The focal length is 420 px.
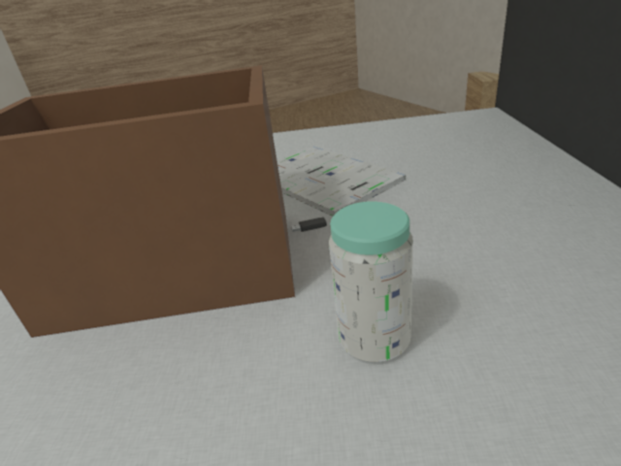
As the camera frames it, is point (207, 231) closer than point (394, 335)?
No

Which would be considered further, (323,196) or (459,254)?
(323,196)

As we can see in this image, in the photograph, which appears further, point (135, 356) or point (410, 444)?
point (135, 356)

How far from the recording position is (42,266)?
42.1 cm

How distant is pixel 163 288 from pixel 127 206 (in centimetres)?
10.3

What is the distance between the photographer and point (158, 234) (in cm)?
41.7

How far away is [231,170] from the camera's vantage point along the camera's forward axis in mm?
390

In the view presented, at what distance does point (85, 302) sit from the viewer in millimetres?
450

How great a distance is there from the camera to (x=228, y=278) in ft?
1.486

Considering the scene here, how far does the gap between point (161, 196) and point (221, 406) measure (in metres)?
0.200

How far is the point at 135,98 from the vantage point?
525 millimetres

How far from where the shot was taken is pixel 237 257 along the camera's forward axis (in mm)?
441

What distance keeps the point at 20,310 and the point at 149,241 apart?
0.169m

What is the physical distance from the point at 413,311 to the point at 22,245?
1.306ft

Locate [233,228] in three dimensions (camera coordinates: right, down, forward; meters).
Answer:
(-0.078, -0.004, 0.422)

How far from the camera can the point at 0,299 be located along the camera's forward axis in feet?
1.762

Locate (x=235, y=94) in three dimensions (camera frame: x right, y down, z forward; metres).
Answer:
(-0.097, -0.178, 0.535)
